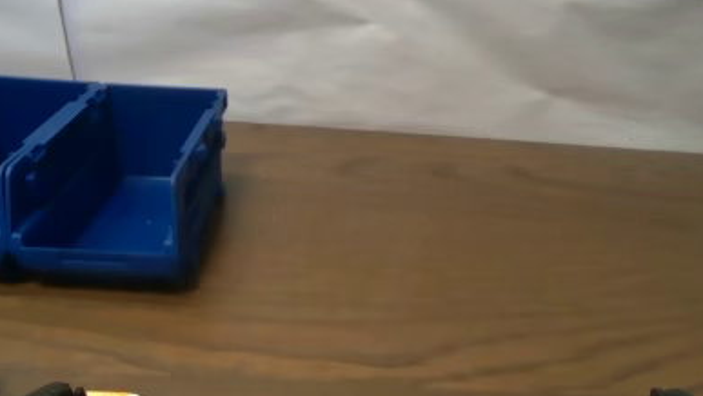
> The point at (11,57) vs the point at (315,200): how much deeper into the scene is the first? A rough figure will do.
9 centimetres
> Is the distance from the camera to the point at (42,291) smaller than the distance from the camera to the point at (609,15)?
Yes
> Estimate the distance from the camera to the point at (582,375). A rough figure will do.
34 centimetres
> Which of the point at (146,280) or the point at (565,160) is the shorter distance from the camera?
The point at (146,280)
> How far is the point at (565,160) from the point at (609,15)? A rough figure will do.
14 centimetres
